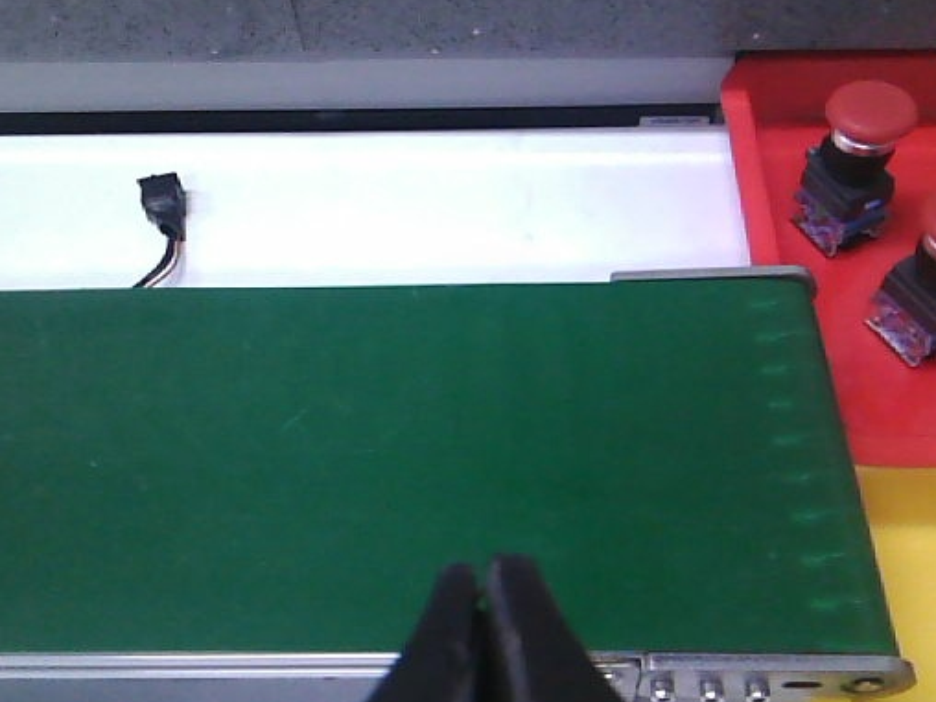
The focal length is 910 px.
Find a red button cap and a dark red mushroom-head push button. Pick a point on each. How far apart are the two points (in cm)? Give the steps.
Red button cap: at (874, 111), depth ≈ 39.1 cm
Dark red mushroom-head push button: at (844, 194), depth ≈ 41.8 cm
Offset in the image plane ≈ 3.0 cm
Depth offset = 41.8 − 39.1 = 2.7 cm
Distance = √(offset in the image plane² + depth offset²) = √(3.0² + 2.7²) = 4.0 cm
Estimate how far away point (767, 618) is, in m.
0.28
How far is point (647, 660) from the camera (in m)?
0.27
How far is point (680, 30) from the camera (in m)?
0.45
